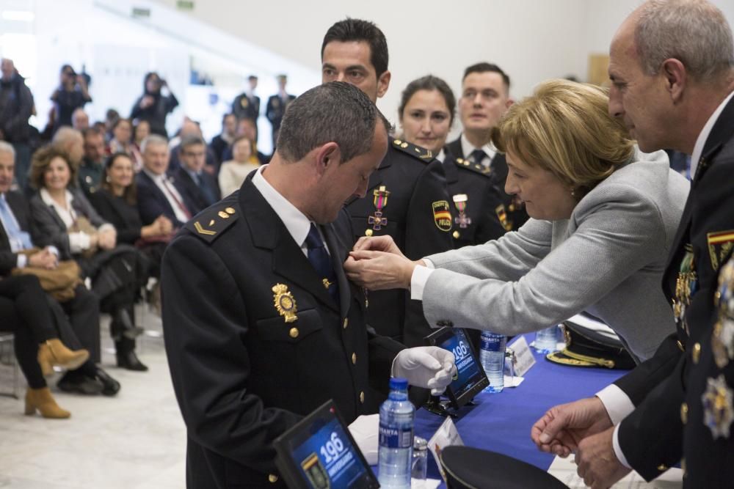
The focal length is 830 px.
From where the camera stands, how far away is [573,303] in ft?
6.22

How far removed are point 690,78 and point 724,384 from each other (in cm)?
56

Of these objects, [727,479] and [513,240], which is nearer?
[727,479]

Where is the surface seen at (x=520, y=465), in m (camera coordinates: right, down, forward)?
(0.31, 0.44, 1.67)

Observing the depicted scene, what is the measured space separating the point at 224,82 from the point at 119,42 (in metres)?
1.56

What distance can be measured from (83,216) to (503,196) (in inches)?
127

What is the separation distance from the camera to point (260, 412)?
1535 millimetres

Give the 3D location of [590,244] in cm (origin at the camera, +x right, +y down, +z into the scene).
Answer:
(50, 0, 187)

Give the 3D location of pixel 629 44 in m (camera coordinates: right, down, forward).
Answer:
(0.49, -0.38, 1.56)

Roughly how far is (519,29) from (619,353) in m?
9.33

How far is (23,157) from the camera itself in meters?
8.34

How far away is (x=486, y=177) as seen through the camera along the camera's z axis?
3.91m

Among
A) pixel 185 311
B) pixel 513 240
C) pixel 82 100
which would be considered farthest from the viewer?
pixel 82 100

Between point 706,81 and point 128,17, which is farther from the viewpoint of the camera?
point 128,17

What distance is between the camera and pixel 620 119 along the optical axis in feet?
5.74

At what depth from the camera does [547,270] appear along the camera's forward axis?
1.90 m

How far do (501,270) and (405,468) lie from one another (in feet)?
2.87

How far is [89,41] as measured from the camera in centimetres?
1094

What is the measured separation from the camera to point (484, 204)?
383 centimetres

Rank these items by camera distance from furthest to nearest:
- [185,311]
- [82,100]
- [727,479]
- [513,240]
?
[82,100] > [513,240] > [185,311] > [727,479]

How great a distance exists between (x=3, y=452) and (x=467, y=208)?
8.45ft

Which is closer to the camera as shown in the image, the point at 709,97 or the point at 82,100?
the point at 709,97

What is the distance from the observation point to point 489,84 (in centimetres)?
461
